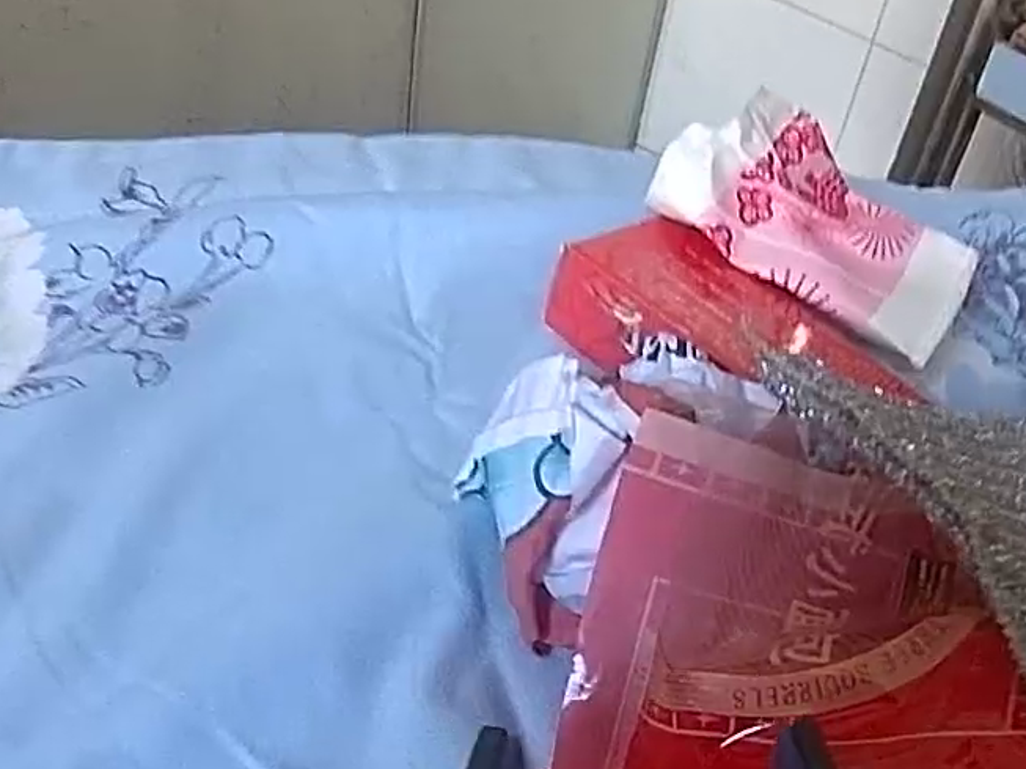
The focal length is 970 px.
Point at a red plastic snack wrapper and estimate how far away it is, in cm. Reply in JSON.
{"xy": [759, 588], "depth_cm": 16.0}
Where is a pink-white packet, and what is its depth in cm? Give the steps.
Location: (759, 184)
Opposite edges: (683, 130), (956, 313)
Size in the image = √((956 − 683)² + (313 − 130)²) = 329 px
Real size ≈ 8.9 cm
Distance = focal length × real size ÷ size in the image = 970 × 8.9 ÷ 329 = 26.2 cm
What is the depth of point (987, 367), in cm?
28.8
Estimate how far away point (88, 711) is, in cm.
15.7
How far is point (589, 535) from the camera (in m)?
0.170
